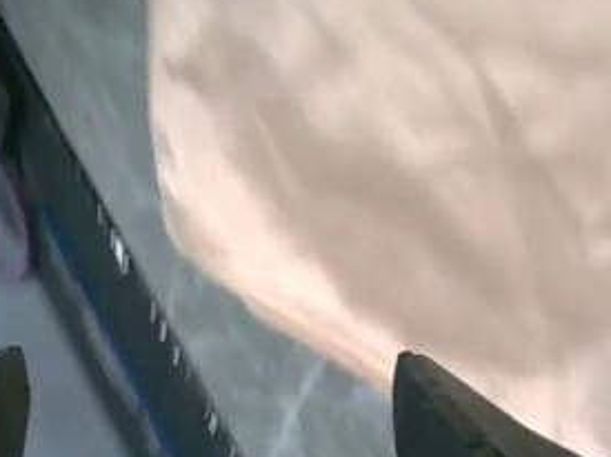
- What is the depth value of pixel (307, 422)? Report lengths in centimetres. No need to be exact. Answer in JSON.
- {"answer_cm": 35}
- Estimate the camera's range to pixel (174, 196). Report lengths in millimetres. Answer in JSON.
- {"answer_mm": 365}
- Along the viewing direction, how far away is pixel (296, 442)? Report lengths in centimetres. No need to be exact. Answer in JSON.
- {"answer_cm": 36}
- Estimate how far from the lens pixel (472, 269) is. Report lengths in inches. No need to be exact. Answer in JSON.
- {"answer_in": 10}
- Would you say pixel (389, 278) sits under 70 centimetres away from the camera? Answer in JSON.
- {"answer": true}
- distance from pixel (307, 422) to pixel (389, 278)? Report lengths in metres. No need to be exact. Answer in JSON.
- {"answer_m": 0.09}
